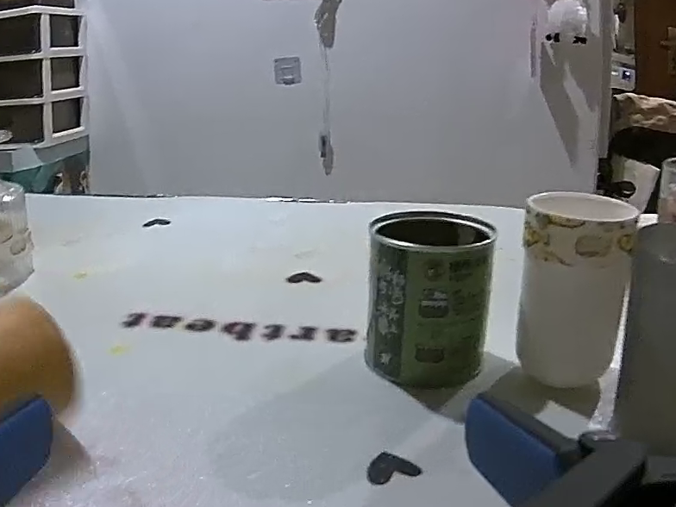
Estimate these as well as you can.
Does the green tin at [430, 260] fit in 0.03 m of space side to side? No.
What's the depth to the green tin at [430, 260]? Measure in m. 0.316 m.
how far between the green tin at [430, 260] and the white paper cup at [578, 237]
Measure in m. 0.076 m.
